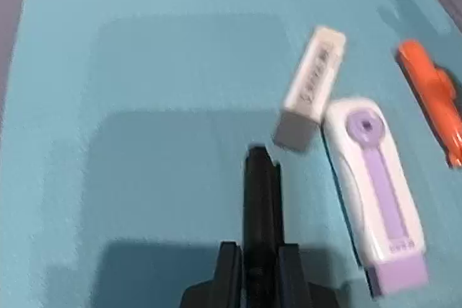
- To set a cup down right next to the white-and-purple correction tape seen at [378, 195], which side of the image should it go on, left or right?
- right
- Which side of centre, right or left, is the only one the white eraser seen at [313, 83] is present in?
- right
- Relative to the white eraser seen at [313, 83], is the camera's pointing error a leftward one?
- yes
